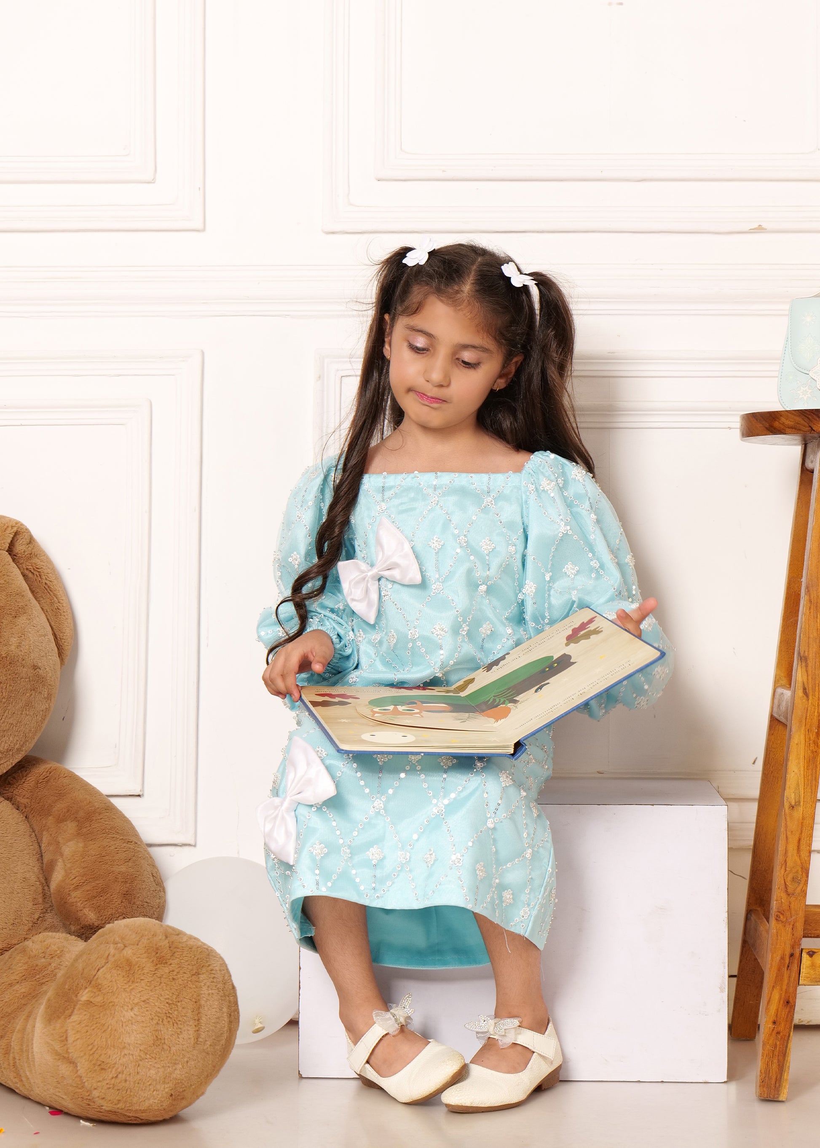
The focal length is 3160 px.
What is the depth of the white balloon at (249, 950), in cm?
321.7
